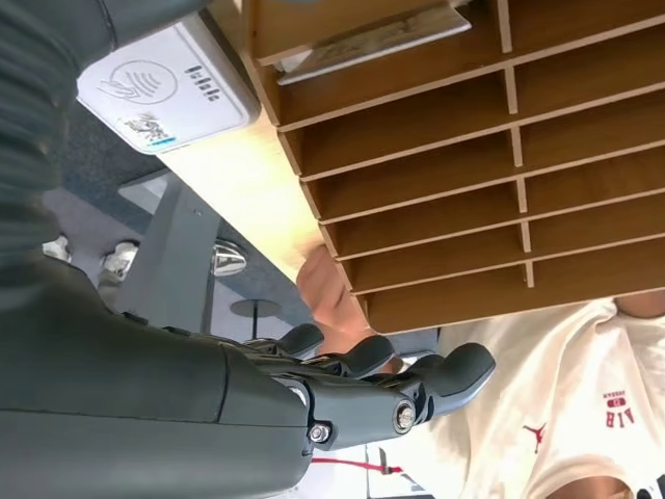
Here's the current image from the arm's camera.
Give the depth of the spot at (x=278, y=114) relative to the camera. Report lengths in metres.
Around 0.191m.

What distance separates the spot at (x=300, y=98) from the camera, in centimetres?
19.4cm from the camera.

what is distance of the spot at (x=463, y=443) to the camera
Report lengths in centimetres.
Estimated at 74.8cm.

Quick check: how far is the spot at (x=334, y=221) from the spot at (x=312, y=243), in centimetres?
Straight line: 20.8cm.

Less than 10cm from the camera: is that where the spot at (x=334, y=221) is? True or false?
false

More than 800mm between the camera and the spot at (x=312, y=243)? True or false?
false

